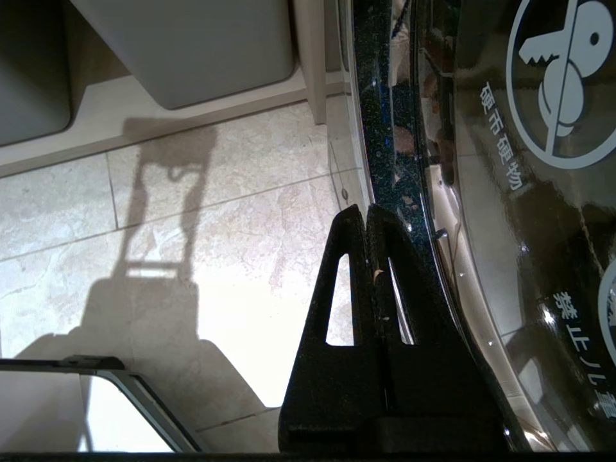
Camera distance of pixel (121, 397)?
39.0 centimetres.
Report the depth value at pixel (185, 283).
66.8 centimetres.
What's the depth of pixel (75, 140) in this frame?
69.9 centimetres.
